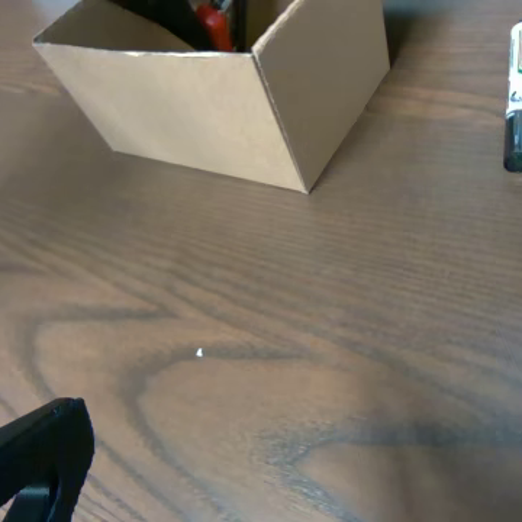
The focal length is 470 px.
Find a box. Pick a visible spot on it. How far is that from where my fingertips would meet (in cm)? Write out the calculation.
Where the fingertips would meet: at (305, 431), depth ≈ 9.5 cm
Box: at (244, 115), depth ≈ 26.0 cm
Ahead = object depth − fingertip depth = 26.0 − 9.5 = 16.5 cm
Right of the fingertips ≈ -3.4 cm
Down from the fingertips ≈ -11.4 cm
Distance = √(ahead² + right² + down²) = √(16.5² + (-3.4)² + (-11.4)²) = 20.3 cm
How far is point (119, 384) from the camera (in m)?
0.25
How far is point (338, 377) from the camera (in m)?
0.22
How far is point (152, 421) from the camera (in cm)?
23.4
